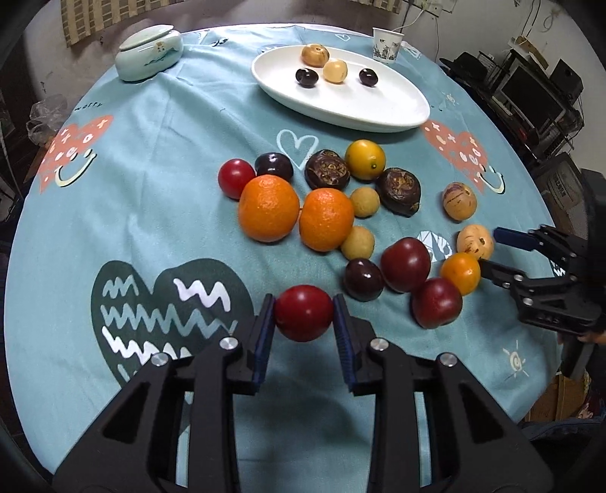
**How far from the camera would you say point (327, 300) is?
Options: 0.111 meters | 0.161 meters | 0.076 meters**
0.111 meters

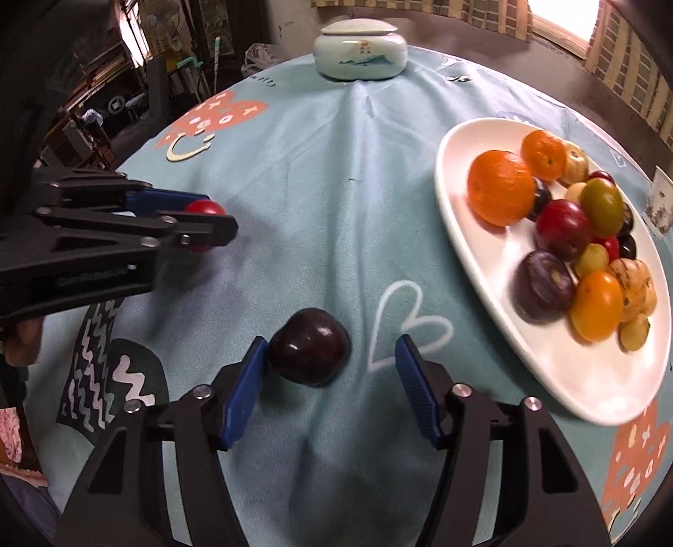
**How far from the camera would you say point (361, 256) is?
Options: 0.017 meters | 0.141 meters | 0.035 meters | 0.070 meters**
0.141 meters

